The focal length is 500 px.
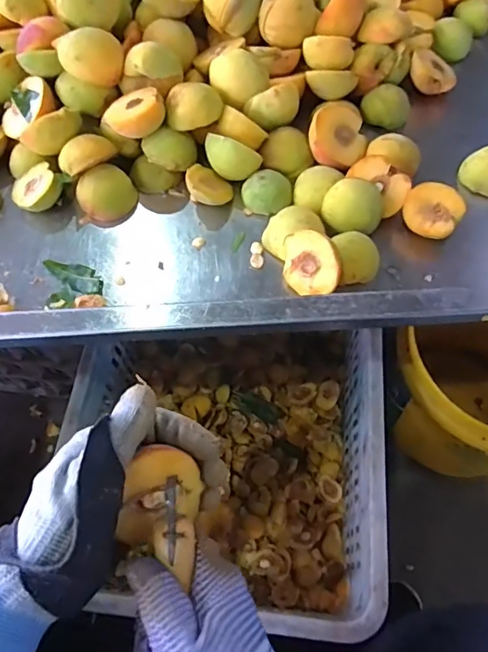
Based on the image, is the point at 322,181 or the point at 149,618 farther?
the point at 322,181

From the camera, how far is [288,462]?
0.70m

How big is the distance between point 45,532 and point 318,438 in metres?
0.51

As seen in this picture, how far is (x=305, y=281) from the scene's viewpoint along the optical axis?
1.572ft

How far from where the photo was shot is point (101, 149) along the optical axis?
545 mm

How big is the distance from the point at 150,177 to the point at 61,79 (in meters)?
0.14

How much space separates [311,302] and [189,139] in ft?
0.84

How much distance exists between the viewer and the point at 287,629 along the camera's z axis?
466 mm

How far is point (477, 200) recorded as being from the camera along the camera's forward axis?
555 mm

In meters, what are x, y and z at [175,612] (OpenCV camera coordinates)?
(-0.037, 0.153, 0.267)

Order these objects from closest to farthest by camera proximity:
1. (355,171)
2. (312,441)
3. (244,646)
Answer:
(244,646) < (355,171) < (312,441)

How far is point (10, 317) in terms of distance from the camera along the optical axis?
0.45 meters

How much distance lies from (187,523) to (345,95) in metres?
0.50

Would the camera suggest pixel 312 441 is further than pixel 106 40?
Yes

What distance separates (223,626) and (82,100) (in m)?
0.53

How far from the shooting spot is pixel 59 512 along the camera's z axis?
25.8 cm

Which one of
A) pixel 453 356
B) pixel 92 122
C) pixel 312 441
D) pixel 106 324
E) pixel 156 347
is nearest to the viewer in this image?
pixel 106 324

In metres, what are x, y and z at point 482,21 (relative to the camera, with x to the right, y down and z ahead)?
(0.310, -0.396, 0.657)

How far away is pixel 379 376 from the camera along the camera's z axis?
580 mm

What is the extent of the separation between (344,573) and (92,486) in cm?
46.8

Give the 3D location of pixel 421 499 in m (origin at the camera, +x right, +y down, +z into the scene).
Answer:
(0.279, 0.273, 0.791)

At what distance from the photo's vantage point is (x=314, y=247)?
1.513 ft
